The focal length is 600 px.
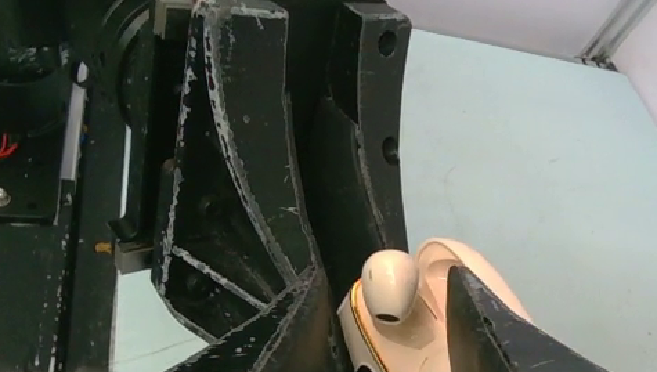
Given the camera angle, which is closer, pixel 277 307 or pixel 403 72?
pixel 277 307

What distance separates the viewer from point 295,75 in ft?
0.59

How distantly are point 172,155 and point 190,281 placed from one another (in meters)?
0.04

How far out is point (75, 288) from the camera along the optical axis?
429 millimetres

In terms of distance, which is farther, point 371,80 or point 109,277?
point 109,277

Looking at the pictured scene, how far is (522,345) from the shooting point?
8.9 cm

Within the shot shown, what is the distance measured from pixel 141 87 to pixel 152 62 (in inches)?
0.47

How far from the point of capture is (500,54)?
0.80 metres

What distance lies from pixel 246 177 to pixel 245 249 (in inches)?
1.18

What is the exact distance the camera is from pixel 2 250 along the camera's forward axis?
42.5 cm

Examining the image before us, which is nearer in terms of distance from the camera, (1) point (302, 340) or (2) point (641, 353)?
(1) point (302, 340)

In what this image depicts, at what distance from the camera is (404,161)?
60.8 centimetres

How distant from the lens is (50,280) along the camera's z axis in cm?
42.3

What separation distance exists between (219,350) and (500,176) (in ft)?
1.91

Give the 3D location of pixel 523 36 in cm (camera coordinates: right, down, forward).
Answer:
(30.4, -23.2, 90.7)

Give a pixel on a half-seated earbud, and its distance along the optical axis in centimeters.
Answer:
(389, 280), 14.4 centimeters

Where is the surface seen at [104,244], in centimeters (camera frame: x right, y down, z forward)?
(-16.4, 4.3, 45.6)

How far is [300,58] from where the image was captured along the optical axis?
0.583 feet
